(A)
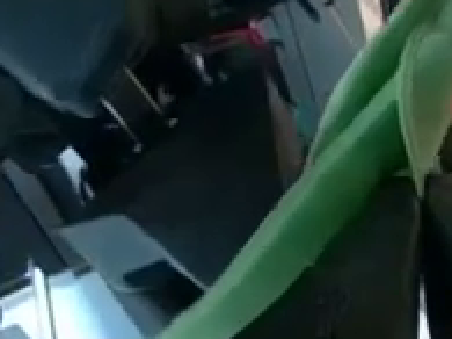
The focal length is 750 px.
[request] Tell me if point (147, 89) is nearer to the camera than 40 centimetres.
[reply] yes
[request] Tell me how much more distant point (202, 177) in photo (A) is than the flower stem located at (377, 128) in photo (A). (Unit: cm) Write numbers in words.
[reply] six centimetres
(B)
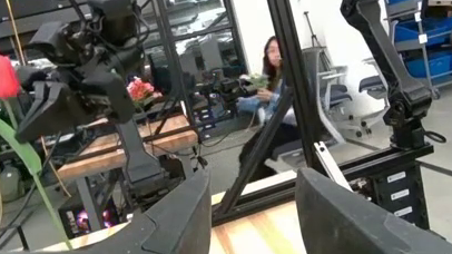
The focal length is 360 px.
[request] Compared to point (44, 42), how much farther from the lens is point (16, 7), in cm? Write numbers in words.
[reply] three hundred sixty-eight centimetres
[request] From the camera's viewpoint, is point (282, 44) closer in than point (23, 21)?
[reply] yes
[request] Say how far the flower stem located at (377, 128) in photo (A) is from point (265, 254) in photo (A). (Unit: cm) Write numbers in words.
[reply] two centimetres
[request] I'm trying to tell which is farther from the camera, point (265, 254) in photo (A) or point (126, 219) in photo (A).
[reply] point (126, 219) in photo (A)
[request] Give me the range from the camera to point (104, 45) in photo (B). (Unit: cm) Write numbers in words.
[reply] forty-seven centimetres
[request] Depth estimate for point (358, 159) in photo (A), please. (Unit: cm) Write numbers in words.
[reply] ten centimetres
